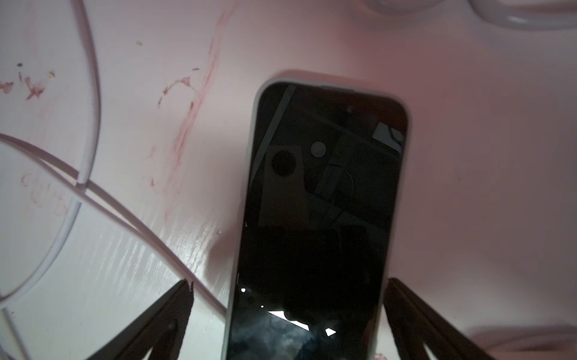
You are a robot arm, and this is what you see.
(1) Estimate the distance from the camera to the dark phone at pixel column 324, row 202. Tell me briefly.
Solution: It's 10.1 cm away.
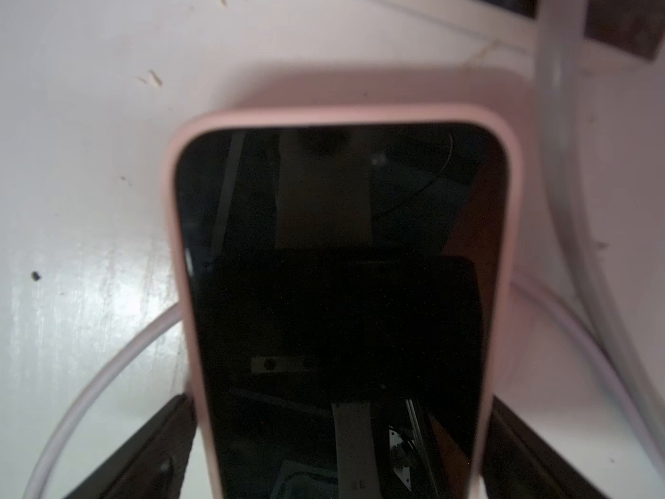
(2) Estimate the distance from the camera to the spot at pixel column 21, row 149. Tell me briefly.
Solution: It's 7.4 cm away.
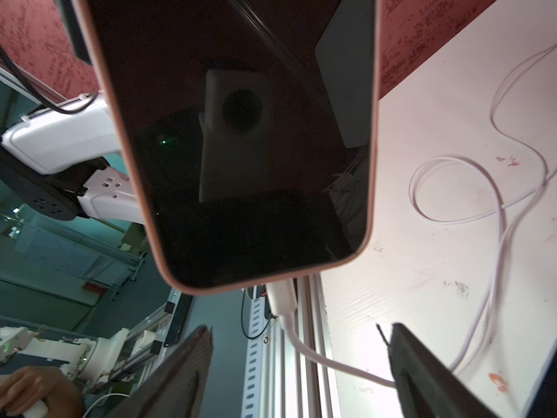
(3) Estimate the distance from the camera to the spot at pixel column 483, row 231. Tell me briefly.
Solution: It's 23.4 cm away.
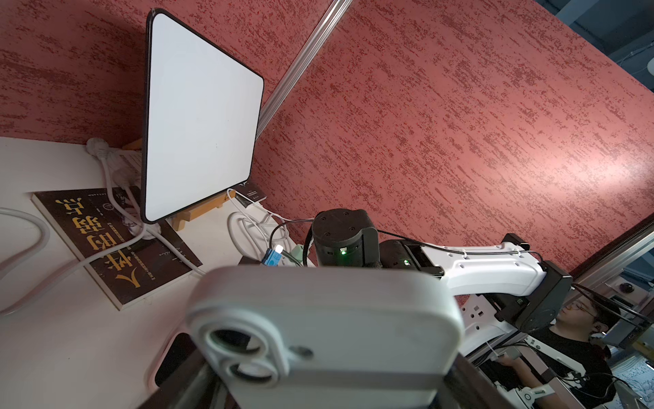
(4) Estimate the distance from the camera to the spot at pixel column 595, row 129. Tell me briefly.
Solution: It's 59.2 cm away.
